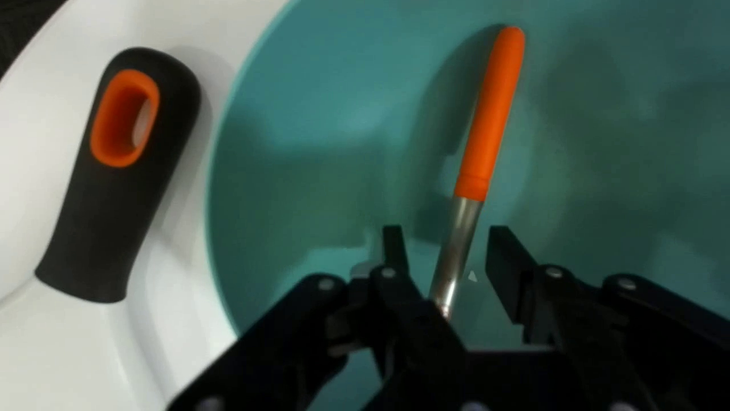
- Depth of the pen-shaped stick located at (493, 109) from the viewer (m)?
- 0.146 m
- What's the length of the vector from the pen-shaped stick located at (493, 109) to pixel (108, 72) (m)?
- 0.139 m
- How far is pixel (258, 306) from where the picture was taken (m)?
- 0.129 m
- Does pixel (543, 296) or pixel (672, 262) sit farther from the camera?
- pixel (672, 262)
- Give me the depth of pixel (663, 108). (in m)
- 0.146 m
